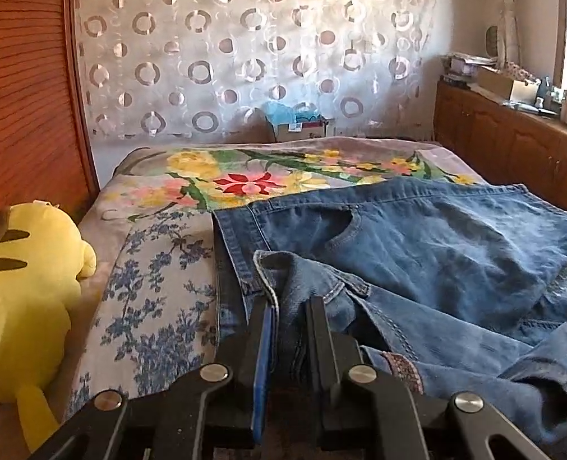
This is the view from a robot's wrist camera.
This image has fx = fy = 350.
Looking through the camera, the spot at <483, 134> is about 1.731 m away.
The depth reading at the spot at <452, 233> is 0.388 m.
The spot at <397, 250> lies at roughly 0.357 m from the camera.
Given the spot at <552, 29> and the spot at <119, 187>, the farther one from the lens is the spot at <552, 29>.
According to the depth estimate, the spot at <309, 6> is 1.737 m from the camera.
